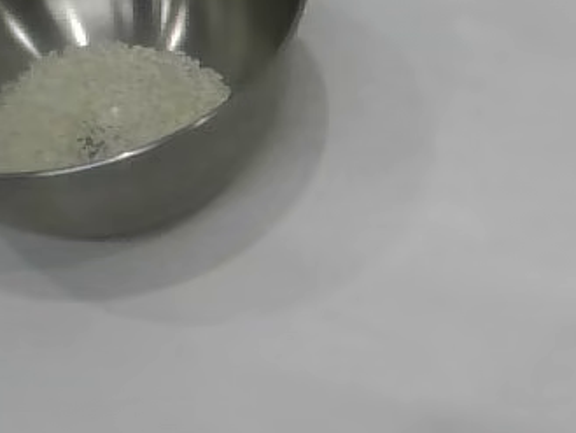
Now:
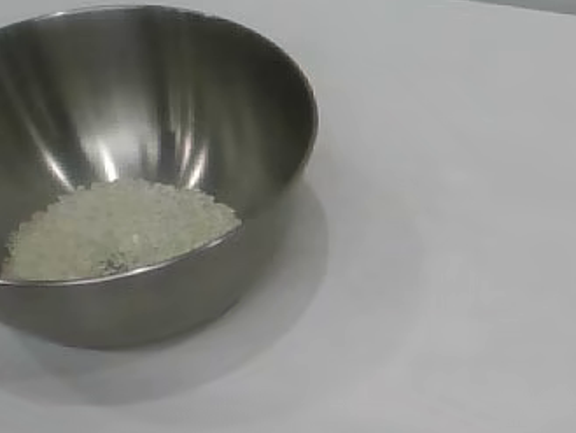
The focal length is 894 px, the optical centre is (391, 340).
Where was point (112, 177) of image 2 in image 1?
[85, 40]
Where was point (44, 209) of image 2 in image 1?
[14, 79]
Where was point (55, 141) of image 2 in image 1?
[16, 0]
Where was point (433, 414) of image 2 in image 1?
[444, 304]
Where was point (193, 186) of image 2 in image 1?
[175, 48]
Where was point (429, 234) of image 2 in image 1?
[438, 97]
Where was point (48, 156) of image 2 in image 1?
[9, 19]
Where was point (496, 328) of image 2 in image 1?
[512, 206]
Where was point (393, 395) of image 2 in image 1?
[400, 283]
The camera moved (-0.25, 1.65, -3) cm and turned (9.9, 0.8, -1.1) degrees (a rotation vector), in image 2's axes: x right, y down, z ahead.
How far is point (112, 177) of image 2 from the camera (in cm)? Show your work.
In image 1: (85, 40)
Lens distortion: small
Corrected for the turn = (85, 40) rotated by (-9.9, -0.8, 1.1) degrees = (88, 197)
Parallax in x = 88 - 112 = -24 px
Pixels from centre = 88 - 391 = -303 px
Depth = (focal length * move right - pixels from centre * move ahead) / parallax = (894 * (-0.25) - (-303) * (-3)) / (-24) = (-223.5 - 909) / (-24) = -1132.5 / (-24) = 47.2 cm
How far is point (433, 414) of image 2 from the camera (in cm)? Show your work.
In image 1: (444, 304)
Lens distortion: small
Corrected for the turn = (444, 304) rotated by (-9.9, -0.8, 1.1) degrees = (431, 460)
Parallax in y = 460 - 414 = 46 px
Pixels from centre = 460 - 340 = 120 px
Depth = (focal length * move down - pixels from centre * move ahead) / parallax = (894 * 1.65 - 120 * (-3)) / 46 = (1475.1 - (-360)) / 46 = 1835.1 / 46 = 39.9 cm
